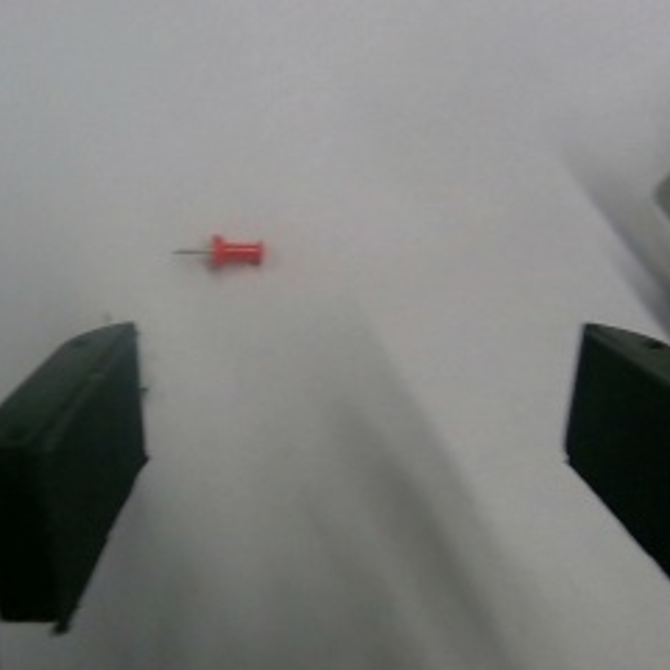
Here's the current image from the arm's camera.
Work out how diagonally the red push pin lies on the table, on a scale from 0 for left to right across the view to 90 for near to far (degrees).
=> 5°
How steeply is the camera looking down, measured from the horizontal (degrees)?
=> 72°
